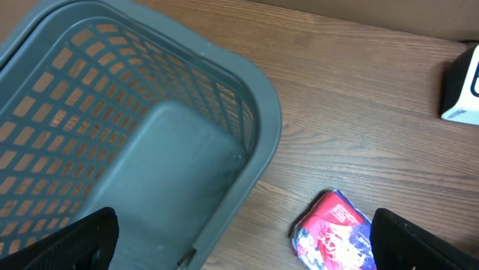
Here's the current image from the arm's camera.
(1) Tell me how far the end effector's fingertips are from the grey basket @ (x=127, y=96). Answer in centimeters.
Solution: 38.8 cm.
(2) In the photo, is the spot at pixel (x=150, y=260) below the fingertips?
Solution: Yes.
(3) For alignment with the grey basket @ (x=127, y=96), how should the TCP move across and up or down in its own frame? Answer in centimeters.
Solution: Left 19.4 cm and down 5.1 cm.
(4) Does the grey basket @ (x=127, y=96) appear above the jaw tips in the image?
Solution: Yes.
